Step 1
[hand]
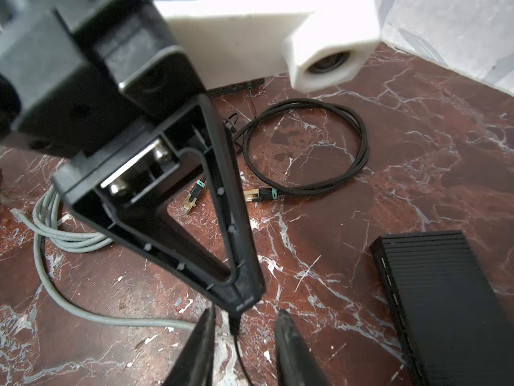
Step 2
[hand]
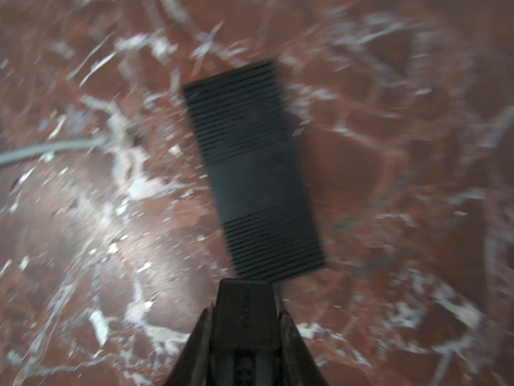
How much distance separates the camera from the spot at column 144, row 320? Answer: 170 millimetres
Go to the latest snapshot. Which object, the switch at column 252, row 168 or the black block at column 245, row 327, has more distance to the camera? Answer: the switch
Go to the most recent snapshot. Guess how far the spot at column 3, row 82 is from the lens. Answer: 147 millimetres
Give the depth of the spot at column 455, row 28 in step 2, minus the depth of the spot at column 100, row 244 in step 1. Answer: -64 millimetres
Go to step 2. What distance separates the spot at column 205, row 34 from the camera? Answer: 163 millimetres
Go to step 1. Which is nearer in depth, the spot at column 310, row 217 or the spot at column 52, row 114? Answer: the spot at column 52, row 114
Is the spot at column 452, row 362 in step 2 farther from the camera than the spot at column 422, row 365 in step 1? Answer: yes
